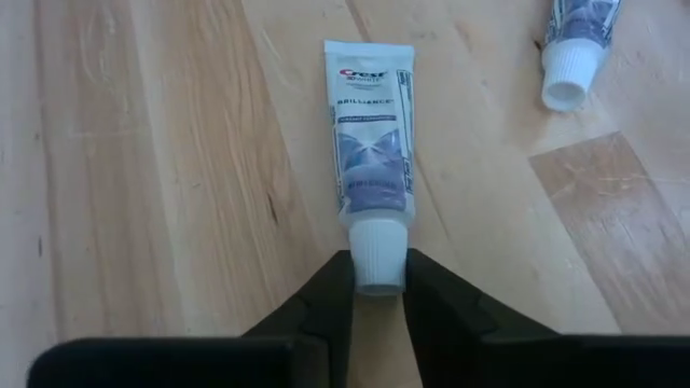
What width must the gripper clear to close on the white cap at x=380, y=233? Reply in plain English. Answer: The real-world width of the white cap at x=380, y=233 is close to 0.015 metres.
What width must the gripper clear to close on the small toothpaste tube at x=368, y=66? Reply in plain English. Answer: The real-world width of the small toothpaste tube at x=368, y=66 is close to 0.024 metres.
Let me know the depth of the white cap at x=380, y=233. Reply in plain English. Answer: The distance between the lens and the white cap at x=380, y=233 is 0.098 metres.
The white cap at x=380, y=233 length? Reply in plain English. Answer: The longest measurement of the white cap at x=380, y=233 is around 0.021 metres.
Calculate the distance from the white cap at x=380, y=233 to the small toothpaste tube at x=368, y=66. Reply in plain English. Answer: The white cap at x=380, y=233 and the small toothpaste tube at x=368, y=66 sit about 0.063 metres from each other.
